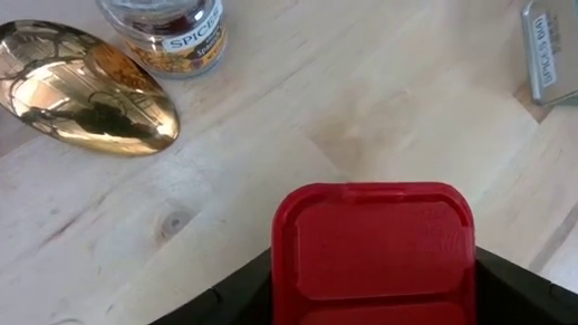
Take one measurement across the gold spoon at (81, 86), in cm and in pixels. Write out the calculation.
Physical size ≈ 4.2 cm
Edges: (60, 140), (100, 39)
Apparent size = √((100 - 60)² + (140 - 39)²) = 109 px
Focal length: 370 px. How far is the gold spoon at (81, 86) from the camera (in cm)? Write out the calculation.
Depth = focal length · physical size / apparent size = 370 · 4.2 / 109 = 14.3 cm
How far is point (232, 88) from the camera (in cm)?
16.1
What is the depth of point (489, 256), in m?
0.094
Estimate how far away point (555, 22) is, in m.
0.178
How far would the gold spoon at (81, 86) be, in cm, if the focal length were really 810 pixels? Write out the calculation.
Depth = focal length · physical size / apparent size = 810 · 4.2 / 109 = 31.2 cm
